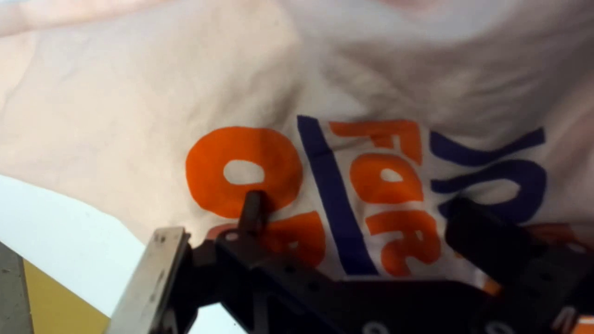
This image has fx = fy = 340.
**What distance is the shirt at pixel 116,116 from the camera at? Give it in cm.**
16.4 centimeters.

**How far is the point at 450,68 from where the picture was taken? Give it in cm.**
12.7 centimeters.

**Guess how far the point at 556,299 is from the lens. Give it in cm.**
8.1 centimeters.

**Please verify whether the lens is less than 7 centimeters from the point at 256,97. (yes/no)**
No.

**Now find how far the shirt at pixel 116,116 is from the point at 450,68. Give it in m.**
0.149 meters.

